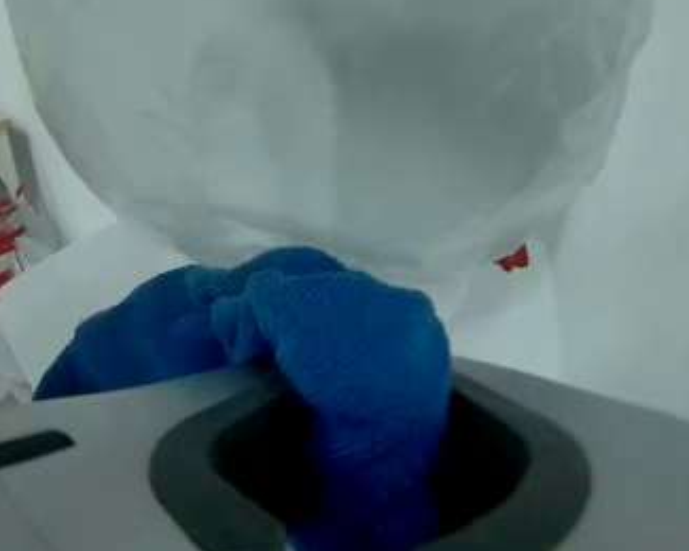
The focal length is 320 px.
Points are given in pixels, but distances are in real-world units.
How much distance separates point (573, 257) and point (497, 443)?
0.799ft

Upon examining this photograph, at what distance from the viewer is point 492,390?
0.08 meters

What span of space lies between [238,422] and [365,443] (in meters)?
0.03

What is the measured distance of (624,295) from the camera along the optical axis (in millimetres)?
239

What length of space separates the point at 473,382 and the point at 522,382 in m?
0.01

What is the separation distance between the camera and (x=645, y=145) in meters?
0.17

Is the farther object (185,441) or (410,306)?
(410,306)

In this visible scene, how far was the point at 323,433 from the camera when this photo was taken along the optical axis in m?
0.08

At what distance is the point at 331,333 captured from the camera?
0.08 m

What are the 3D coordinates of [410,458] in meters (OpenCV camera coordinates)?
(0.016, 0.048, 0.080)

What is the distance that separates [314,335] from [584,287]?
283mm

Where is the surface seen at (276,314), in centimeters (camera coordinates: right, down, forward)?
(-1.7, 1.0, 8.3)

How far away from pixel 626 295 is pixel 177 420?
1.110 feet

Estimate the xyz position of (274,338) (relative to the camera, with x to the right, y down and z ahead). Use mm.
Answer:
(-18, 16, 84)

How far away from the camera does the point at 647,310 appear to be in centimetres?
23.4

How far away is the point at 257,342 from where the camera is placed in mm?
93

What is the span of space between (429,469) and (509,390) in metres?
0.03

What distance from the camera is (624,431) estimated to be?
5.6cm

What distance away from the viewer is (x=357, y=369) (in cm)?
7.8
